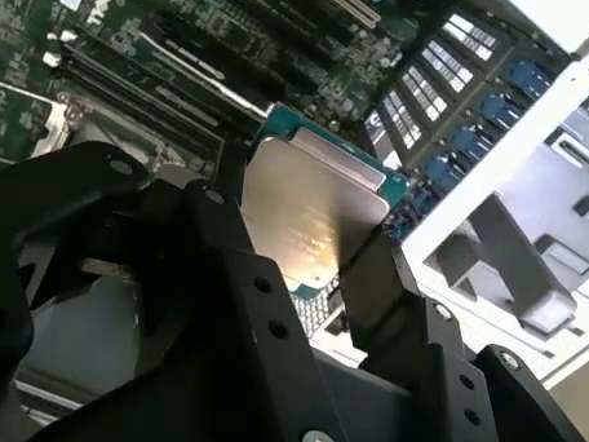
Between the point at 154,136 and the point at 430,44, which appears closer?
the point at 430,44

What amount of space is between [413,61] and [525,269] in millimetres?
163

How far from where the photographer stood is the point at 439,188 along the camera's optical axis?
26.8 cm

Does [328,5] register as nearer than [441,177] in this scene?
No

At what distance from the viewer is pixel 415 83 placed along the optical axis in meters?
0.333

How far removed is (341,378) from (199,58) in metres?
0.242

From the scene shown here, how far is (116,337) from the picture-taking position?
40.6 cm

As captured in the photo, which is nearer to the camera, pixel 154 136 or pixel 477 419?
pixel 477 419

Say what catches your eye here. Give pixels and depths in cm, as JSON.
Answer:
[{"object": "cpu", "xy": [308, 206], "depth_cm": 14.2}]

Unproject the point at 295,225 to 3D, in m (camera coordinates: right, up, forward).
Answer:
(0.000, -0.001, 0.146)

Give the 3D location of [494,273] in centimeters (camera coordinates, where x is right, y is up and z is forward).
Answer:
(19.0, -5.0, 48.7)

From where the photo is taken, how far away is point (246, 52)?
13.94 inches

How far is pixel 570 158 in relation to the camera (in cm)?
39.7

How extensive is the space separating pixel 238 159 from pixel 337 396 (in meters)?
0.073

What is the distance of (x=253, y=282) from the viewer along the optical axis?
0.278 feet

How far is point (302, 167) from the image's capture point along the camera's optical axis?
0.135m

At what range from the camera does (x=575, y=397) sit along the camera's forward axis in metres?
1.881

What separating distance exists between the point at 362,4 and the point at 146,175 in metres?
0.262
